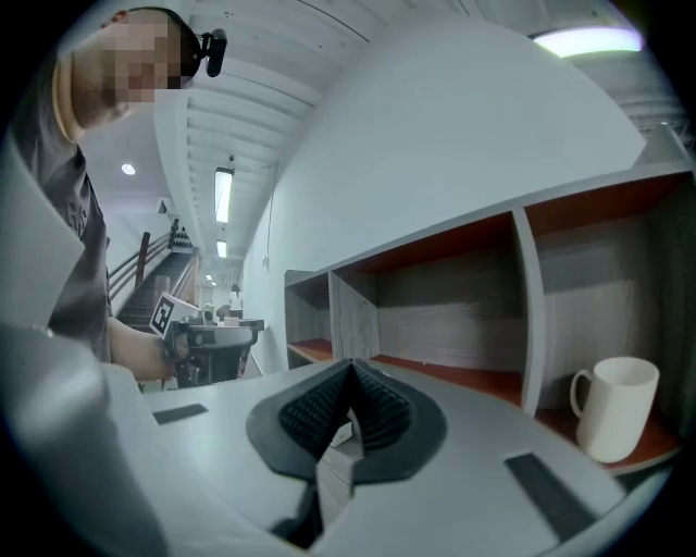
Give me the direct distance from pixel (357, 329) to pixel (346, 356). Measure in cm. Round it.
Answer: About 6cm.
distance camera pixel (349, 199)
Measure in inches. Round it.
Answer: Roughly 21in.
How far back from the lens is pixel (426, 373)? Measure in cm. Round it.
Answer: Approximately 26cm.
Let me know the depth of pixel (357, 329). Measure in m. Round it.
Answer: Pixel (357, 329) sits about 0.36m away.
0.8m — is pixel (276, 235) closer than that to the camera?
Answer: Nope
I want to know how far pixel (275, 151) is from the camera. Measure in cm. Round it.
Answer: 152cm or so.
